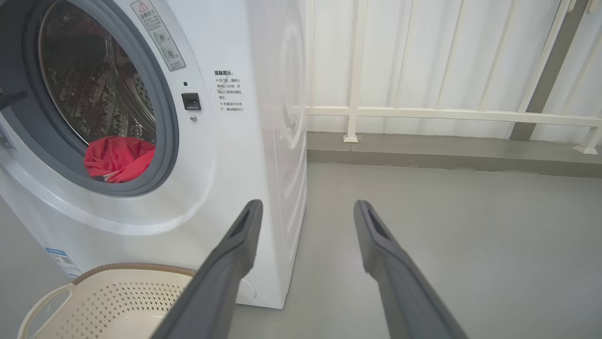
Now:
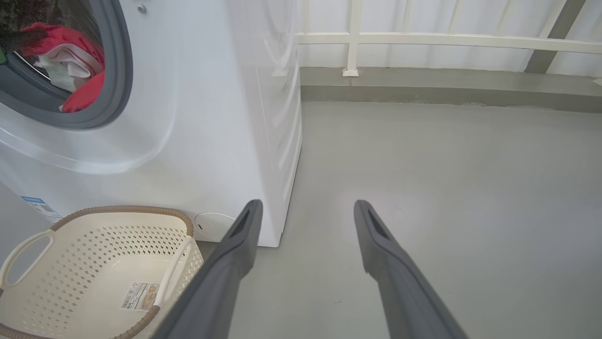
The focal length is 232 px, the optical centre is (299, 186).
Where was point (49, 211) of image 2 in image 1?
[67, 263]
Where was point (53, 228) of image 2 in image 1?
[75, 282]
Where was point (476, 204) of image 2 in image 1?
[473, 267]
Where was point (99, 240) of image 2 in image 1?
[113, 295]
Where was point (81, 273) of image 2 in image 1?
[91, 327]
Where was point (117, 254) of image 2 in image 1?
[127, 309]
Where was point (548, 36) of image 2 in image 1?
[526, 110]
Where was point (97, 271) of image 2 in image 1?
[105, 326]
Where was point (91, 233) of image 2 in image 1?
[107, 288]
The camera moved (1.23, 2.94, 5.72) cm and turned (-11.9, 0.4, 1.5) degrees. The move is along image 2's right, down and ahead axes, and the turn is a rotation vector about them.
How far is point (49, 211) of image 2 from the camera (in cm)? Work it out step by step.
Same point in image 1: (67, 263)
Lens distortion: too large to triangulate
Estimated depth ≈ 51.3 cm
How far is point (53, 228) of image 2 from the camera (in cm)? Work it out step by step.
Same point in image 1: (75, 282)
Lens distortion: too large to triangulate
Estimated depth ≈ 41.4 cm
